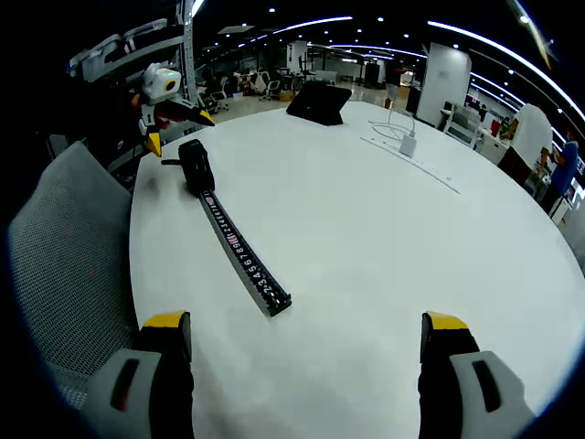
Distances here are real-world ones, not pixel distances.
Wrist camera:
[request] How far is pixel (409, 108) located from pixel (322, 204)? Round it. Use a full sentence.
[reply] The Euclidean distance from pixel (409, 108) to pixel (322, 204) measures 6.11 metres.
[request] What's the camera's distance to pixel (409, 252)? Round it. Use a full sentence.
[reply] Looking through the camera, pixel (409, 252) is about 0.22 metres away.
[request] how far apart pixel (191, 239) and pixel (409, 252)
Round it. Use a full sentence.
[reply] The Euclidean distance from pixel (191, 239) to pixel (409, 252) measures 0.29 metres.
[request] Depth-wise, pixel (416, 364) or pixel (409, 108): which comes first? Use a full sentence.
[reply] In this photo, of pixel (416, 364) and pixel (409, 108), the one closer to the camera is pixel (416, 364).
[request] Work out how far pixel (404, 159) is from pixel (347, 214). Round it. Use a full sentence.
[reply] Taking depth into account, pixel (404, 159) and pixel (347, 214) are 0.28 metres apart.
